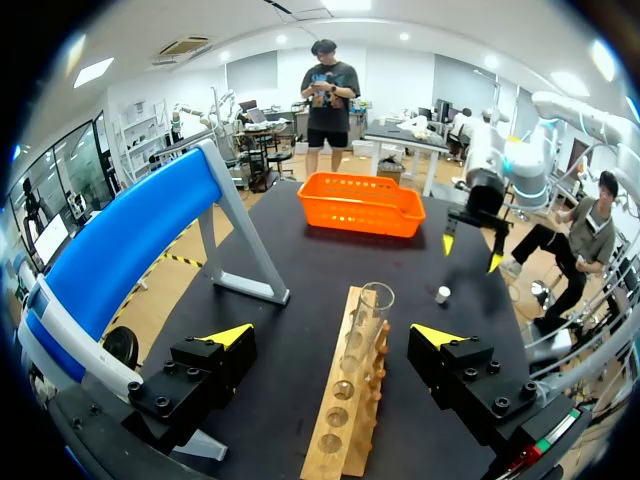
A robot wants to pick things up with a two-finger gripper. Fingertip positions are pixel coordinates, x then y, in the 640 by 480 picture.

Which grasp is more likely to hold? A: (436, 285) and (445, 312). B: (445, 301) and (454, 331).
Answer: A

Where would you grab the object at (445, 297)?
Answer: [[431, 292], [449, 303]]

